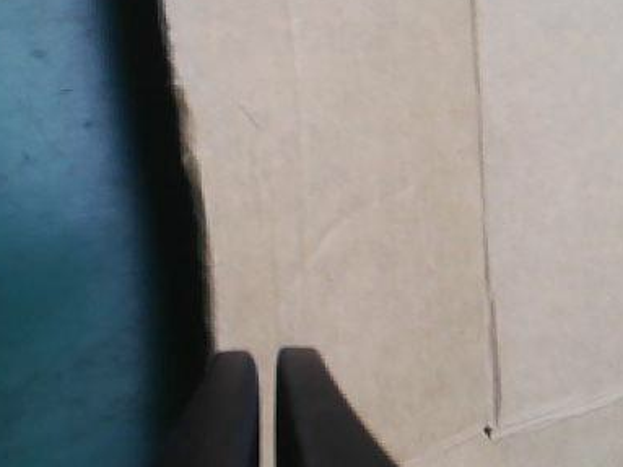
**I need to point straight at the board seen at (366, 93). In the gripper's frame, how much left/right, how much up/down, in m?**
Right: 0.028 m / up: 0.021 m.

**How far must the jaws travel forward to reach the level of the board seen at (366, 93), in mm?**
113 mm.

